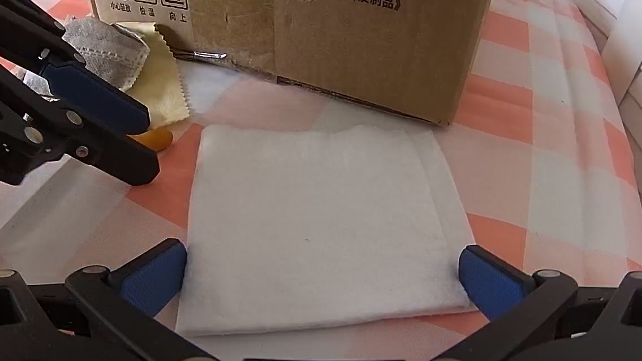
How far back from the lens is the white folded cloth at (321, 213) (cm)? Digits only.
16.7
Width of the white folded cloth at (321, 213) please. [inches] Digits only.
4.5
